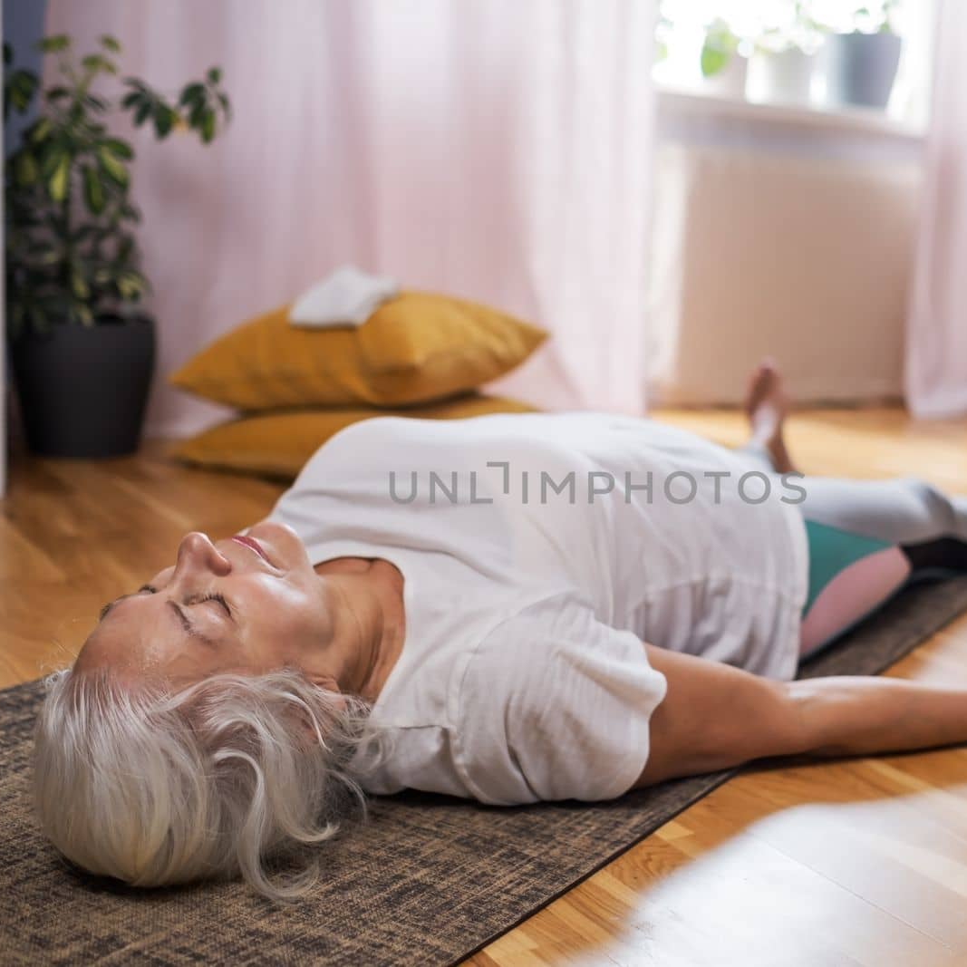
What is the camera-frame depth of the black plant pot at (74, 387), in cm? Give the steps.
Edge pixels: (11, 367), (155, 367)
Real span across the view ≈ 27.3 cm
Span in the image = 155 - 11 = 144 px
Focal length ≈ 1280 px
Distance from the camera = focal length · real span / span in the image = 1280 · 27.3 / 144 = 242.7 cm
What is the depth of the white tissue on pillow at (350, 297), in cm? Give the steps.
Edge pixels: (288, 320), (398, 285)
Real span across the view ≈ 21.7 cm
Span in the image = √((398 - 288)² + (320 - 285)²) = 115 px
Distance from the camera = focal length · real span / span in the image = 1280 · 21.7 / 115 = 241.5 cm
